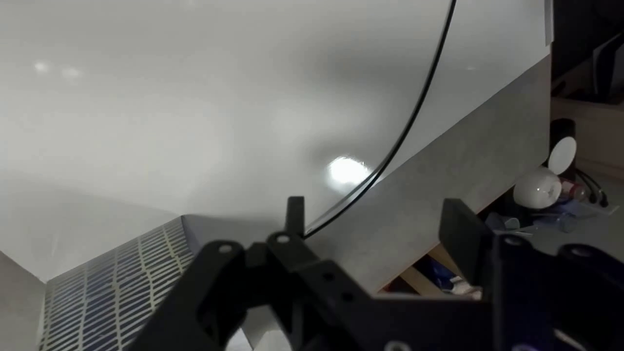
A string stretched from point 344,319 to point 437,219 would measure 0.45 metres.
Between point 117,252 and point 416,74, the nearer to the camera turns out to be point 117,252.
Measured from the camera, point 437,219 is 0.49 metres away.
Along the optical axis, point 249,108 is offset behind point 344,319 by 0.23 metres.
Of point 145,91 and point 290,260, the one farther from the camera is point 145,91.
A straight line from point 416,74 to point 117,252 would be 0.33 metres long.
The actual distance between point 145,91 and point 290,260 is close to 0.21 metres.
